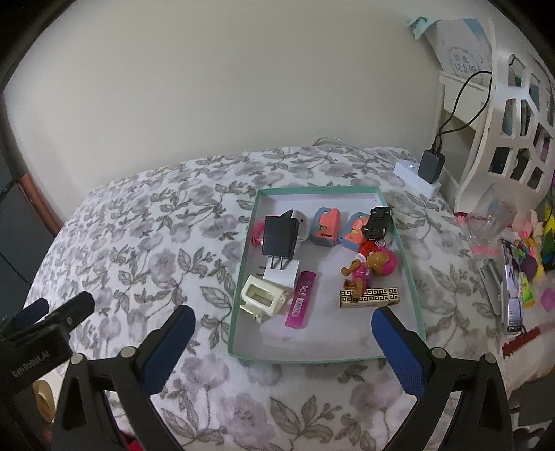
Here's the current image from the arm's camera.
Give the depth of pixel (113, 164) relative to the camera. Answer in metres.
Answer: 0.62 m
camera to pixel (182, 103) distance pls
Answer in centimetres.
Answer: 48 cm
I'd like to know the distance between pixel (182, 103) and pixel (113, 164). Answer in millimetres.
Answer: 424 mm
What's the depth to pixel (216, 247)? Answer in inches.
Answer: 14 in
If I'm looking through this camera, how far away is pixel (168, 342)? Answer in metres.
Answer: 0.08 m
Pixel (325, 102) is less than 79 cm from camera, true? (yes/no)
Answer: yes
